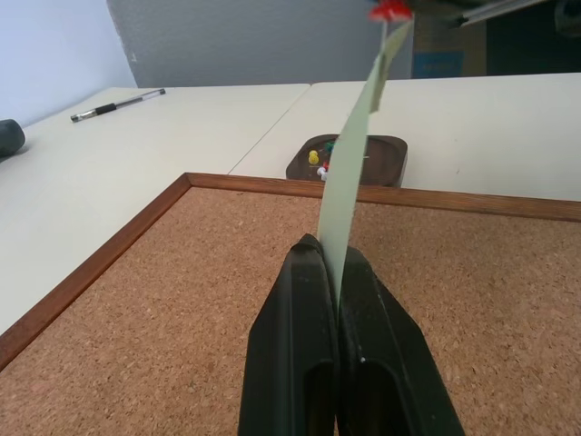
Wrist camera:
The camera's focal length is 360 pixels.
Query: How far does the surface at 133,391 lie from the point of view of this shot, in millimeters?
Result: Looks like 144 mm.
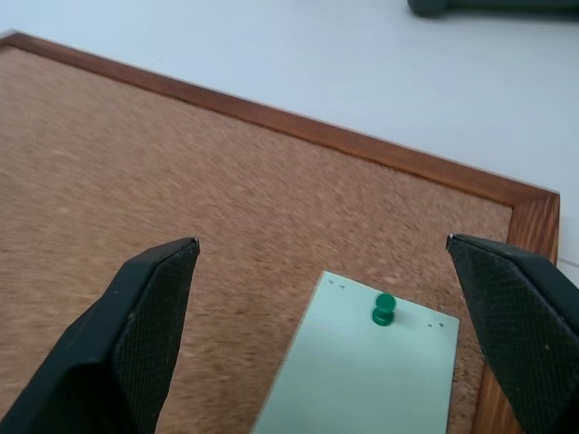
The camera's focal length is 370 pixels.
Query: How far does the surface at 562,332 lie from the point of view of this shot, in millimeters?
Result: Looks like 60 mm.
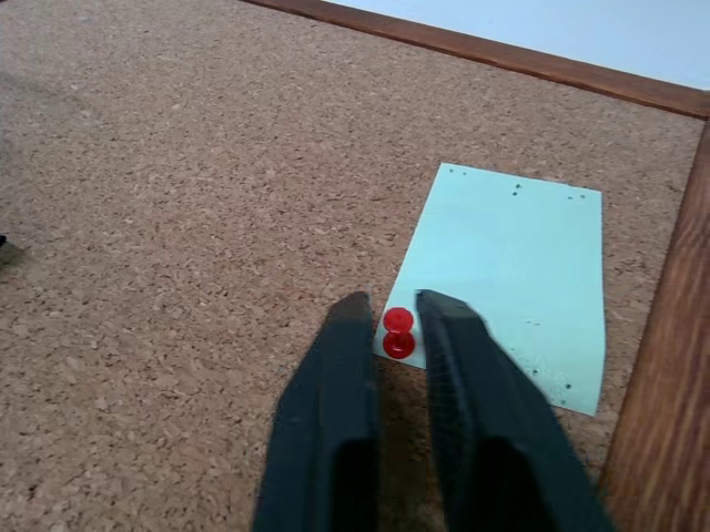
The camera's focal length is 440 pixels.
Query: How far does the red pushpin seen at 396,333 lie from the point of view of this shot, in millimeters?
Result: Looks like 94 mm.
